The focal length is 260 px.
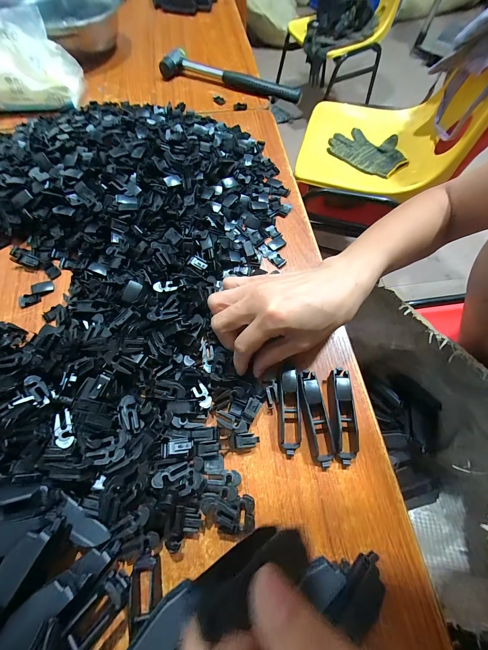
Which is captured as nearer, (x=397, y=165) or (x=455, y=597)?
(x=455, y=597)

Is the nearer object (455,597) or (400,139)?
(455,597)

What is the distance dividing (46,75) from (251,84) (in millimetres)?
290

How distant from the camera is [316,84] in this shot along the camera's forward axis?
1.35 meters

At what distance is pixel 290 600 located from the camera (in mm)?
92

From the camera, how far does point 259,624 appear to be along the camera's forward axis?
8.8cm

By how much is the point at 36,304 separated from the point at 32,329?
0.096ft

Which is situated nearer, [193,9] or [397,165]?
[193,9]

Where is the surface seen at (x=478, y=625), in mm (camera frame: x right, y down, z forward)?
(176, 225, 195)

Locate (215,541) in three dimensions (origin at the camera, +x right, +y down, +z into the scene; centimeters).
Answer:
(-2.1, 15.9, 19.3)

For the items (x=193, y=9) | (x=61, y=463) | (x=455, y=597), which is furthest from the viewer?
(x=193, y=9)

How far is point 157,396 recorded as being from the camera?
0.691 feet

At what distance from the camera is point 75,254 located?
286 millimetres

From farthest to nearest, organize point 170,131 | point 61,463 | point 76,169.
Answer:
1. point 170,131
2. point 76,169
3. point 61,463

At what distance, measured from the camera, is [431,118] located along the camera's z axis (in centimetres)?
70.8

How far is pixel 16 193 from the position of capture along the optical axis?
0.28 meters

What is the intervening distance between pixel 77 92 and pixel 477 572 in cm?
76.7

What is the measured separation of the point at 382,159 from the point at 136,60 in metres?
0.60

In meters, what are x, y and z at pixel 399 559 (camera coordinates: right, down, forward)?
(0.112, 0.169, 0.189)

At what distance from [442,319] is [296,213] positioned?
0.36m

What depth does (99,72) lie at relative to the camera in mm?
438

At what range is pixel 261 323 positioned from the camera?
0.19 metres

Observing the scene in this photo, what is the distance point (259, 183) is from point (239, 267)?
12.9 cm
